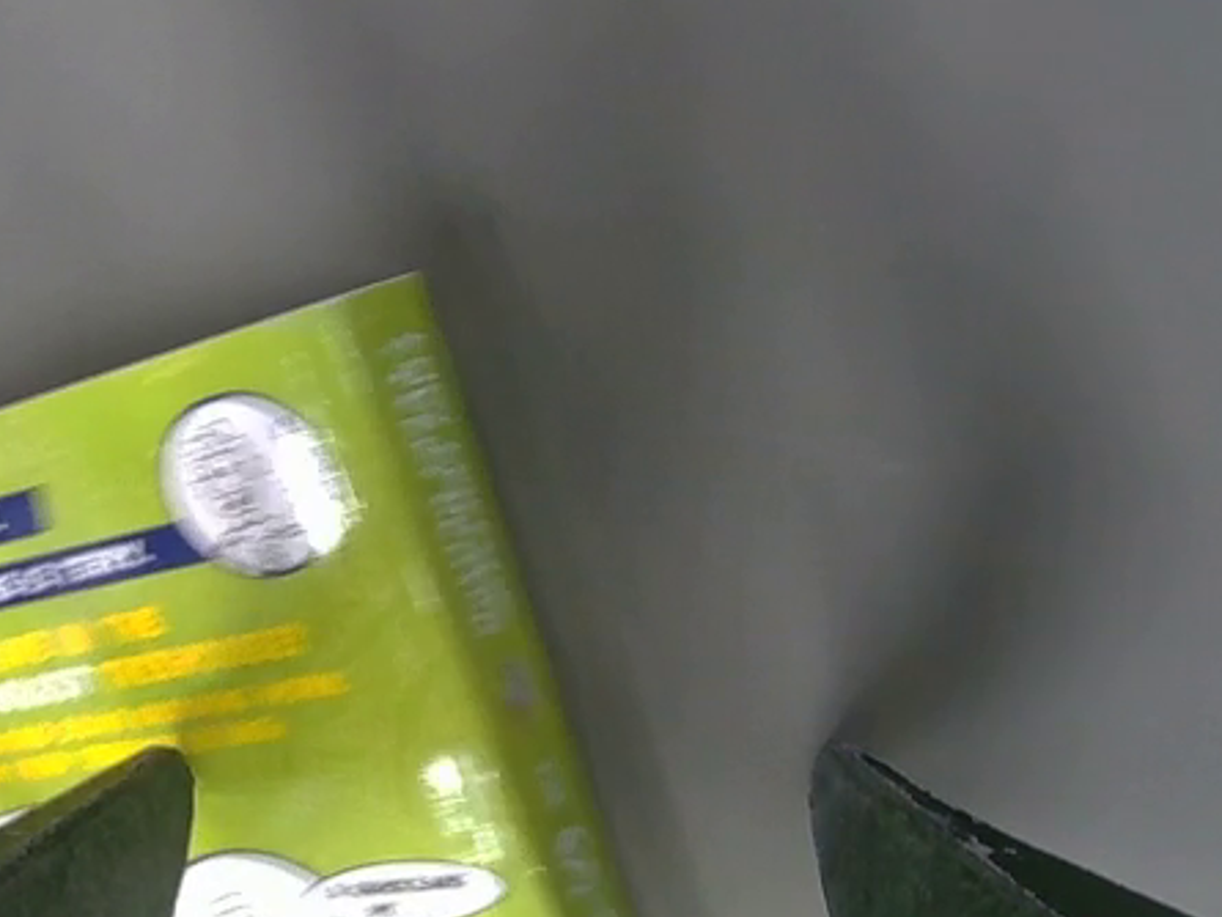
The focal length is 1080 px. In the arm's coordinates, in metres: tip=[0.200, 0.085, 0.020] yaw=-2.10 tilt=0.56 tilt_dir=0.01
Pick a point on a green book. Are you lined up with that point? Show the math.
Green book: pixel (226, 550)
Going straight down, the gripper lands at: (500, 767)
Error right in the picture ≈ -0.033 m
Error up in the picture ≈ 0.031 m
Picture right, in the arm's axes = (cos(yaw), sin(yaw)) = (cos(-2.10), sin(-2.10)) = (-0.505, -0.863)
Picture up, in the arm's axes = (-sin(yaw), cos(yaw)) = (0.863, -0.505)
Move = error right × picture right + error up × picture up = -0.033 × (-0.505, -0.863) + 0.031 × (0.863, -0.505) = (0.043, 0.013) m
New position = tip + move = (0.200, 0.085) + (0.043, 0.013) = (0.243, 0.098) m
Distance to move = √(0.043² + 0.013²) = 0.045 m
Lined up (within 0.02 m)? 0.045 ≥ 0.02, so no
